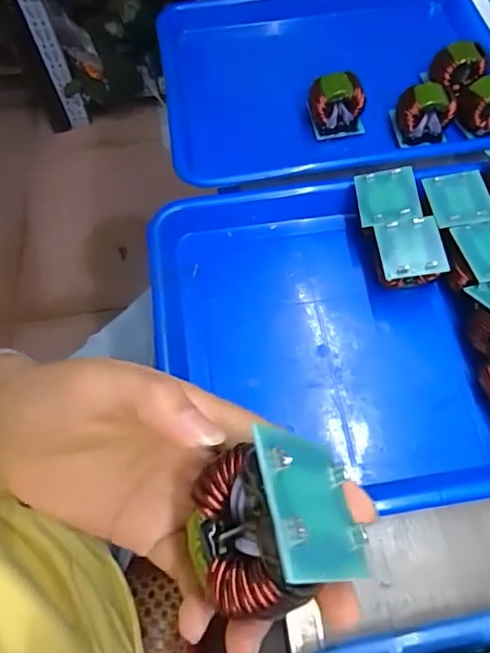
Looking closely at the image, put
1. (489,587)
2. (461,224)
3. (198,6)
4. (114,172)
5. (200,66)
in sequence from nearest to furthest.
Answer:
(489,587), (461,224), (198,6), (200,66), (114,172)

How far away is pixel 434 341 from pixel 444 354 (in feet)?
0.037

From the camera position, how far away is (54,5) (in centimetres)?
117.7

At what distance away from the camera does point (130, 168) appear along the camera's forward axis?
4.795ft

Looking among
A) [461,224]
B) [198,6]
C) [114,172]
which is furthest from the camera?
[114,172]

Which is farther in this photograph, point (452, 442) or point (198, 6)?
point (198, 6)

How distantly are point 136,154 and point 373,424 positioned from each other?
1262 millimetres

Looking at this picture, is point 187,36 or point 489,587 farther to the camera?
point 187,36

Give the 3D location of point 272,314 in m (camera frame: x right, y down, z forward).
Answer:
(0.022, -0.012, 0.420)

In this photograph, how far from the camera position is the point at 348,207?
0.441m

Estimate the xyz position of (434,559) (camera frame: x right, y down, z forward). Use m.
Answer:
(0.118, 0.141, 0.351)

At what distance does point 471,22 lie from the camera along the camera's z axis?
55.8 cm

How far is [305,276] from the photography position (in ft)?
1.400

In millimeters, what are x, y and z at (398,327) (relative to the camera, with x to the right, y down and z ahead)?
(118, -2, 408)

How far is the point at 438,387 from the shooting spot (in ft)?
1.271

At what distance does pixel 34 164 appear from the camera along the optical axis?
1585 mm

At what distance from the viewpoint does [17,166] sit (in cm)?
161.9

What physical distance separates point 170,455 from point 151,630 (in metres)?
0.405

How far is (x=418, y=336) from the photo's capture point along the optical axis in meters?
0.403

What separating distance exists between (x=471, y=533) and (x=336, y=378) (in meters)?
0.127

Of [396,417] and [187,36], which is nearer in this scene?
[396,417]

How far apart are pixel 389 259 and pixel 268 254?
3.96 inches

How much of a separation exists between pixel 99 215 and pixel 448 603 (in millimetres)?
1426
